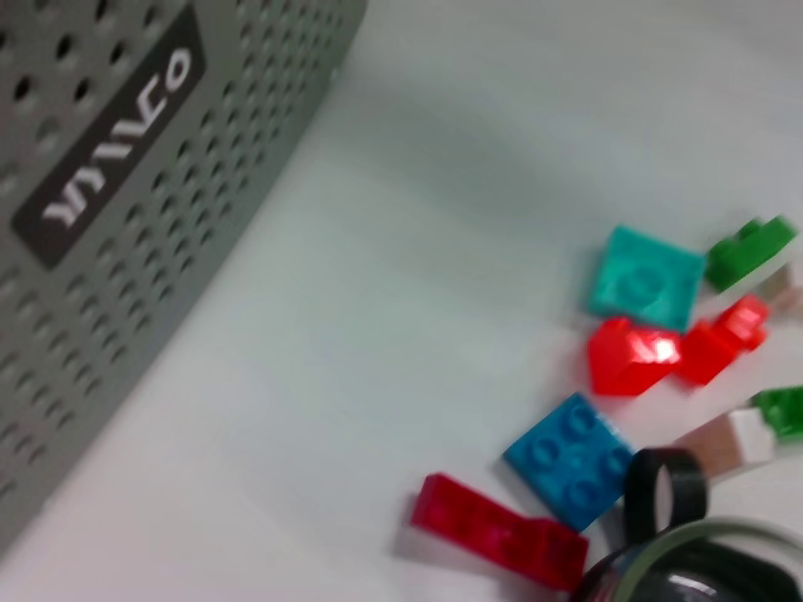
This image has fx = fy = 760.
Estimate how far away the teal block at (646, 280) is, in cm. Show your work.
Physical size: about 3.3 cm
Edges: (600, 267), (696, 294)
Size in the image = sqrt((696 - 600)^2 + (294 - 267)^2) = 100 px
Depth = focal length * physical size / size in the image = 760 * 3.3 / 100 = 25.1 cm
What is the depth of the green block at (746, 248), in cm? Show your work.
Physical size: about 3.4 cm
Edges: (705, 277), (787, 221)
Size in the image = sqrt((787 - 705)^2 + (277 - 221)^2) = 99 px
Depth = focal length * physical size / size in the image = 760 * 3.4 / 99 = 26.1 cm
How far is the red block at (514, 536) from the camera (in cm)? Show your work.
Physical size: about 4.9 cm
Edges: (419, 494), (582, 567)
Size in the image = sqrt((582 - 419)^2 + (567 - 494)^2) = 179 px
Depth = focal length * physical size / size in the image = 760 * 4.9 / 179 = 20.8 cm
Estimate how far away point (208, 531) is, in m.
0.216
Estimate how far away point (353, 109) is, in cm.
28.5
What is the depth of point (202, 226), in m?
0.207
